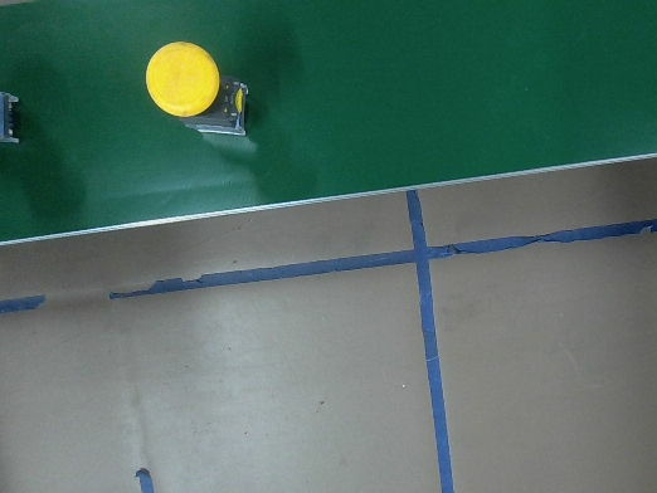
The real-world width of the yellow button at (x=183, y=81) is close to 4.0 cm.
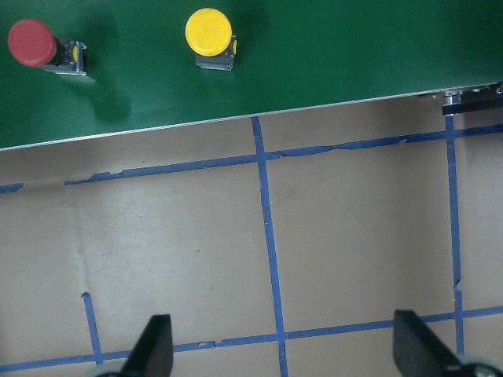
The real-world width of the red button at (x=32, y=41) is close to 3.7 cm.
